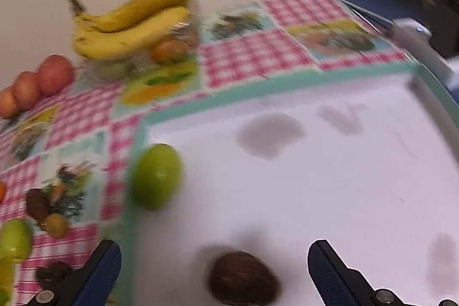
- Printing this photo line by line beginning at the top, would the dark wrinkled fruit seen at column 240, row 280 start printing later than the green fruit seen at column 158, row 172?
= yes
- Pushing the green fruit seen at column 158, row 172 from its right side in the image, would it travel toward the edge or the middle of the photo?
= the edge
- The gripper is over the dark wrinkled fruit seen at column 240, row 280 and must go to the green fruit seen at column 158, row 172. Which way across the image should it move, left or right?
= left
